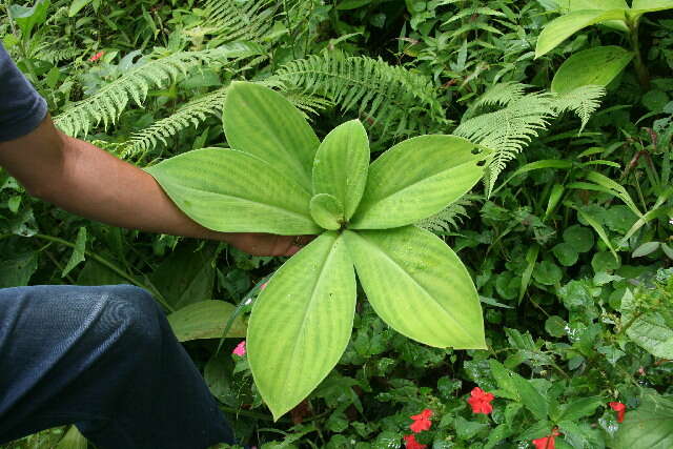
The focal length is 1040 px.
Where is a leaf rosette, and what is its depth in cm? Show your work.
Position in the image: (342, 227)
Opposite edges: (225, 133), (484, 347)
Size in the image = √((484 − 225)² + (347 − 133)²) = 336 px
Physical size ≈ 46.3 cm
Depth = focal length × physical size ÷ size in the image = 1040 × 46.3 ÷ 336 = 143.3 cm
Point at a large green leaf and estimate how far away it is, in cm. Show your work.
Position in the image: (302, 323)
Opposite edges: (270, 409), (335, 232)
Size in the image = √((335 − 270)² + (409 − 232)²) = 189 px
Physical size ≈ 25.1 cm
Depth = focal length × physical size ÷ size in the image = 1040 × 25.1 ÷ 189 = 138.1 cm
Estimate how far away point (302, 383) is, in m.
1.349
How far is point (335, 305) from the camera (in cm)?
139.4
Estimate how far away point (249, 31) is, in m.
2.101
